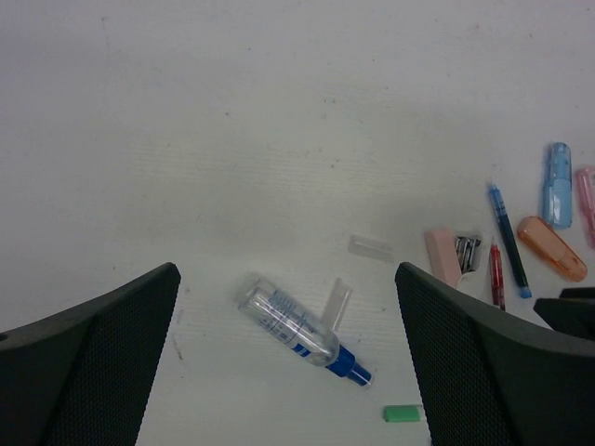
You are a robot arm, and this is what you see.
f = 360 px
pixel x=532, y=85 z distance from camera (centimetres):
35.8
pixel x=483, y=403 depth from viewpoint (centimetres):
8.4
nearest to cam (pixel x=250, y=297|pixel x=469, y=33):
pixel x=250, y=297
